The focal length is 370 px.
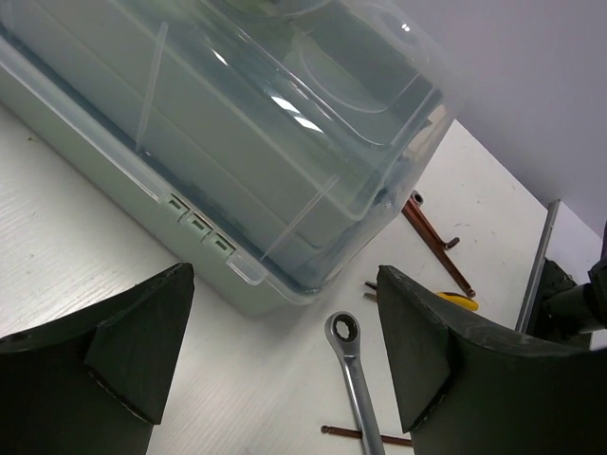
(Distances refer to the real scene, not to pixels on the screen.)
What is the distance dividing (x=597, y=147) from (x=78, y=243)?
2.606 feet

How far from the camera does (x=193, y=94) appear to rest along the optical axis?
19.4 cm

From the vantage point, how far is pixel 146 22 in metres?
0.184

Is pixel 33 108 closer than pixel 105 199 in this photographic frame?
Yes

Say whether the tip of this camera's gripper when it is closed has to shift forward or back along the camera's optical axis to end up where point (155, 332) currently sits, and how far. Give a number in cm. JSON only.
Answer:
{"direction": "back", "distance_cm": 3.7}

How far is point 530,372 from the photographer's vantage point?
0.167 feet

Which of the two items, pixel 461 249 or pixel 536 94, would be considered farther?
pixel 536 94

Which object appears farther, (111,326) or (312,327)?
(312,327)

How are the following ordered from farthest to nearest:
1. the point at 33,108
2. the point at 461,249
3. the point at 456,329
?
the point at 461,249 → the point at 33,108 → the point at 456,329

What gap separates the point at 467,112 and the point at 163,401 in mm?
760

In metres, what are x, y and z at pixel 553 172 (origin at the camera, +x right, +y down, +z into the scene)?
(0.487, -0.110, 0.698)

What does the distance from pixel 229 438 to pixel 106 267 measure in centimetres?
17.2

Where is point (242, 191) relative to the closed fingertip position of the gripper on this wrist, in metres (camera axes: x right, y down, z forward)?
(-0.027, -0.040, 0.075)

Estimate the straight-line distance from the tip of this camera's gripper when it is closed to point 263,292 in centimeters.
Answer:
12.4

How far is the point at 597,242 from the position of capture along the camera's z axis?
0.710m

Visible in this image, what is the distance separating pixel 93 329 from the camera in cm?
8.2

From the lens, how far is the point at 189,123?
209mm

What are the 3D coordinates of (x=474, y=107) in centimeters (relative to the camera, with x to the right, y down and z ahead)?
(34.0, -23.6, 70.4)

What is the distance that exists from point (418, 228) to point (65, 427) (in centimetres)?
47.8

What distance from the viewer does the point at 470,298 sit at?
0.485 meters

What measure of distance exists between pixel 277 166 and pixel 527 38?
0.630 metres

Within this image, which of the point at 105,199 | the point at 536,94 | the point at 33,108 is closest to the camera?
the point at 33,108

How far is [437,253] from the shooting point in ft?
1.620

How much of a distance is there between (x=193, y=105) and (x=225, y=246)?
0.092 metres

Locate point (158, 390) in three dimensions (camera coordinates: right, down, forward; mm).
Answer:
(-43, 50, 115)

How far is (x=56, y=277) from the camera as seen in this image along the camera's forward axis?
0.290 meters

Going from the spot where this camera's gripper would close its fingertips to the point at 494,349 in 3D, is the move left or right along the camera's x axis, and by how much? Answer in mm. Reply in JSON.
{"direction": "right", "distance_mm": 41}
